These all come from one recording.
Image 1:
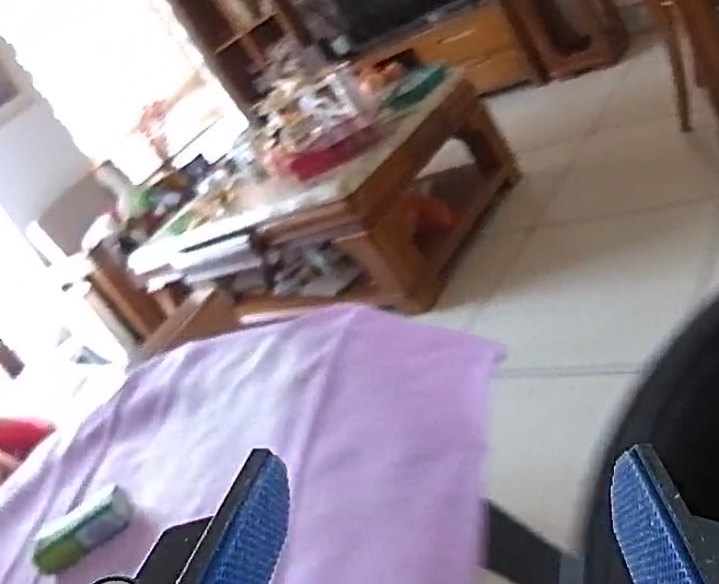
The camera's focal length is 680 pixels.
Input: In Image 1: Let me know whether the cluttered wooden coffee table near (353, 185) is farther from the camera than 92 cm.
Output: Yes
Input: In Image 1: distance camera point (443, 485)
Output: 28 cm
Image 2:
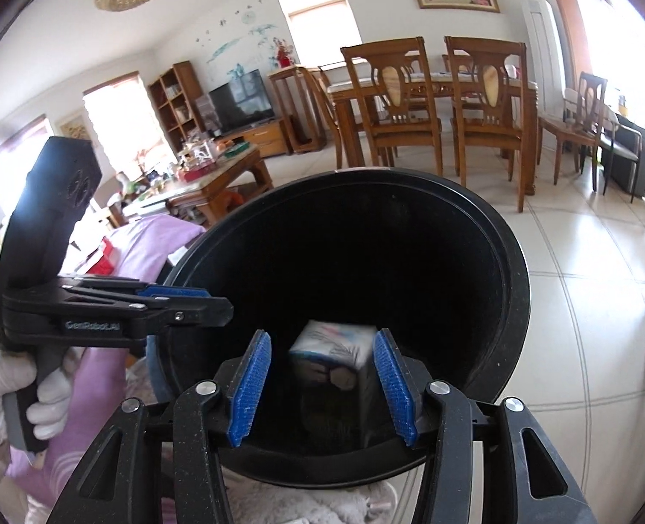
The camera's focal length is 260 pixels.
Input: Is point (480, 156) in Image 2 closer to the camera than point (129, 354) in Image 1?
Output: Yes
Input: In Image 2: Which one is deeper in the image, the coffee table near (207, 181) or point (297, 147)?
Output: Point (297, 147)
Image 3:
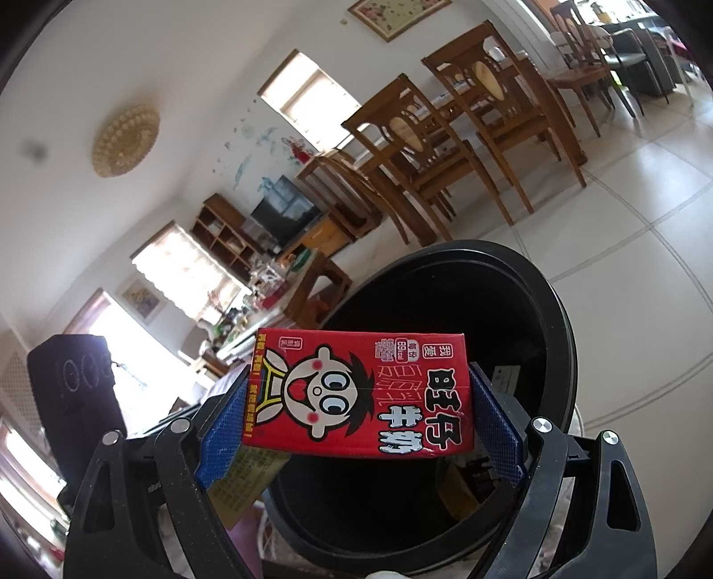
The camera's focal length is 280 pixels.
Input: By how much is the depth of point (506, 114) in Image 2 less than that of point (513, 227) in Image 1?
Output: 107 cm
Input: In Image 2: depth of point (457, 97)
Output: 107 cm
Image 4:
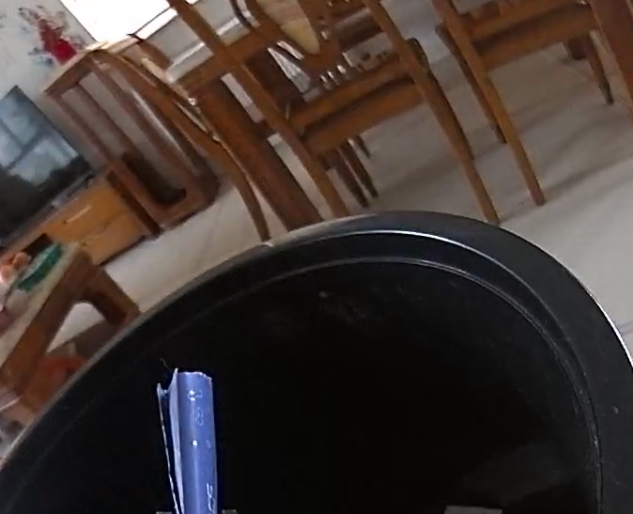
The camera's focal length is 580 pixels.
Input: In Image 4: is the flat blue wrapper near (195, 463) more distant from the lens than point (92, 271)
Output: No
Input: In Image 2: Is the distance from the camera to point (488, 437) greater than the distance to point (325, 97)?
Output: No
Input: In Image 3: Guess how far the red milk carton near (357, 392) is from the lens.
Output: 10 cm
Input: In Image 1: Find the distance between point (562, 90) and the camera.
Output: 298 cm
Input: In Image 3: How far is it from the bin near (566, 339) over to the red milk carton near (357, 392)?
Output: 12 cm
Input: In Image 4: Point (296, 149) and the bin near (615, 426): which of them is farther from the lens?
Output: Point (296, 149)
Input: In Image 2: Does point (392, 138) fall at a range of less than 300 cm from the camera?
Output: Yes
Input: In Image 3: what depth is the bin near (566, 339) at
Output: 12 cm
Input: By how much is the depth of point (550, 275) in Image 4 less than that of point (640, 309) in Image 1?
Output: 129 cm
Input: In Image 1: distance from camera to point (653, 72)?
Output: 258 cm
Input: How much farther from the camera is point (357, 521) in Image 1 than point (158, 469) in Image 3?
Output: 24 cm
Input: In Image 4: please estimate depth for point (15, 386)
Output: 168 cm
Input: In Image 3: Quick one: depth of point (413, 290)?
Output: 31 cm
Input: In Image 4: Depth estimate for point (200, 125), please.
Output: 210 cm
